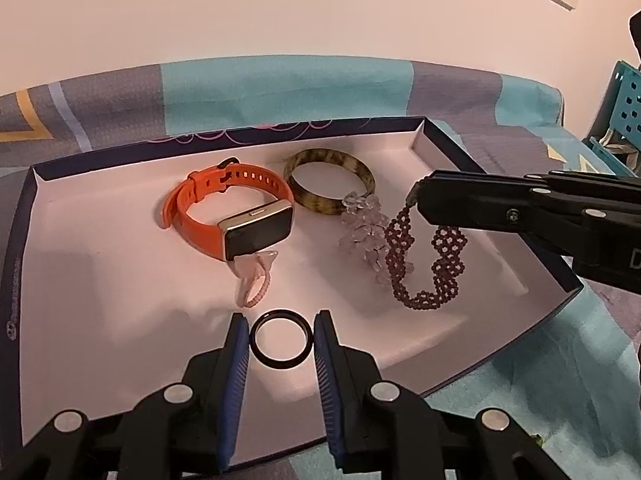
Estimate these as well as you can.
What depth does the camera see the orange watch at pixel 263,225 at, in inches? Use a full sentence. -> In this image, the depth of the orange watch at pixel 263,225 is roughly 7.4 in.
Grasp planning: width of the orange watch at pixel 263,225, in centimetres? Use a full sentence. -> A gripper closing on the orange watch at pixel 263,225 needs an opening of about 6.8 cm.
